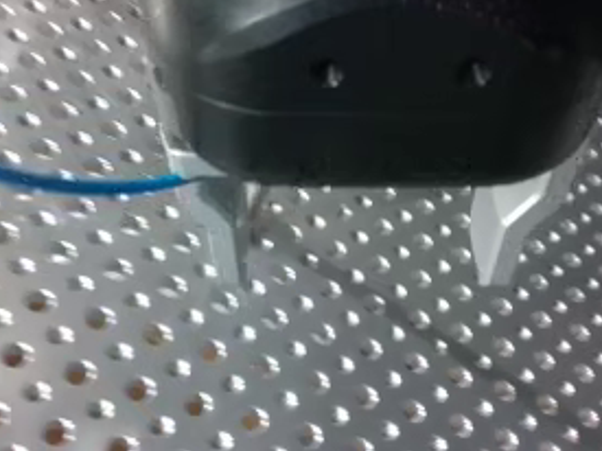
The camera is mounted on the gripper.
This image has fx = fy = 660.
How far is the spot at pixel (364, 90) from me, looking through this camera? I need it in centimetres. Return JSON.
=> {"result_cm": 8.0}
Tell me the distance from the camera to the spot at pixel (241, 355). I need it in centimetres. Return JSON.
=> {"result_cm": 23.7}
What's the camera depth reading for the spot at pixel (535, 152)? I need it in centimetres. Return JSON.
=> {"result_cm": 9.0}
